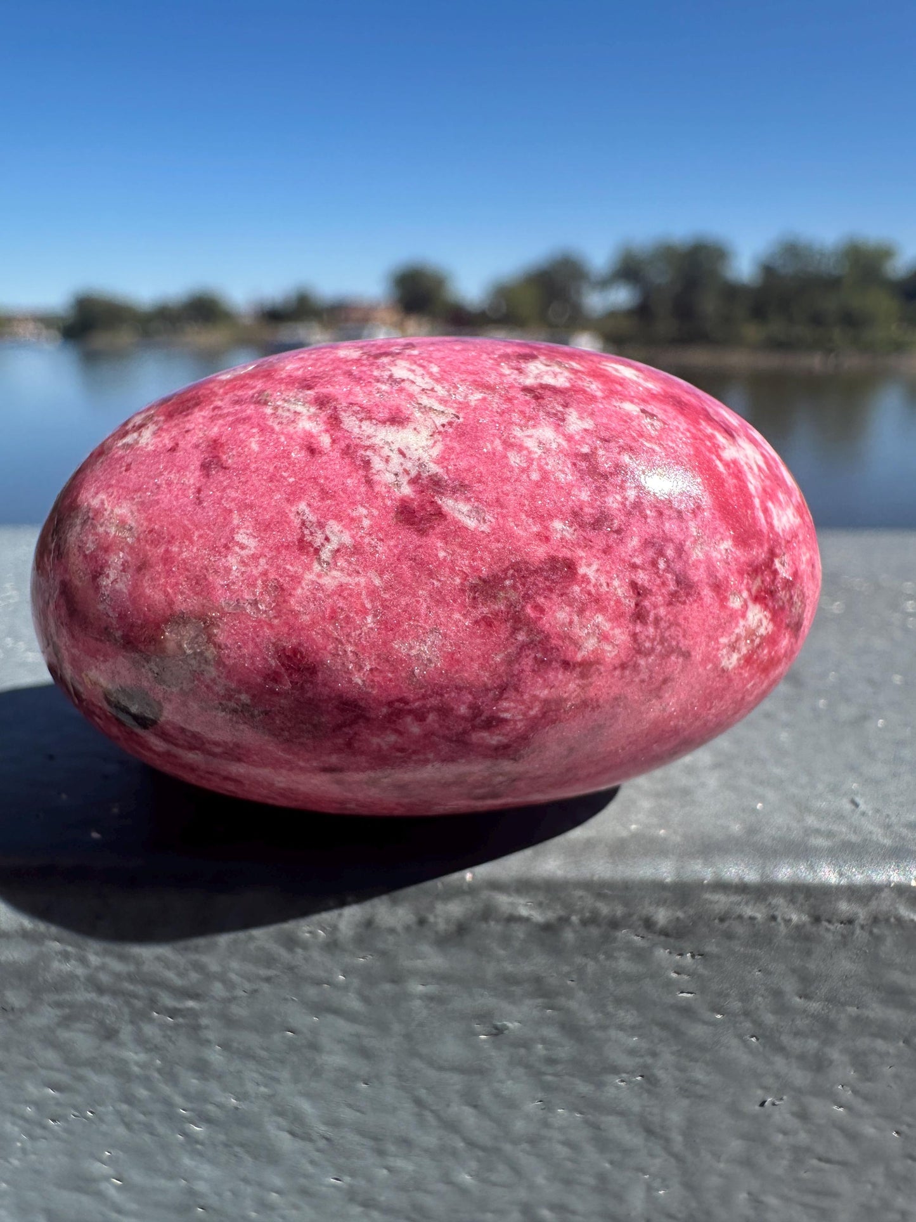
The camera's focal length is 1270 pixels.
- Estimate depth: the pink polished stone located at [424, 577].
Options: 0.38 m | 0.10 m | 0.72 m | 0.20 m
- 0.10 m
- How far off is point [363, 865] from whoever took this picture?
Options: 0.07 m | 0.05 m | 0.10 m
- 0.10 m
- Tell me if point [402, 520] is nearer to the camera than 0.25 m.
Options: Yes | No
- Yes
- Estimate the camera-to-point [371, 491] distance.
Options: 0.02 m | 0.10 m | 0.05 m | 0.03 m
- 0.10 m
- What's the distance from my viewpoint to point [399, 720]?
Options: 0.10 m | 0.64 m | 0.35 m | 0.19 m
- 0.10 m
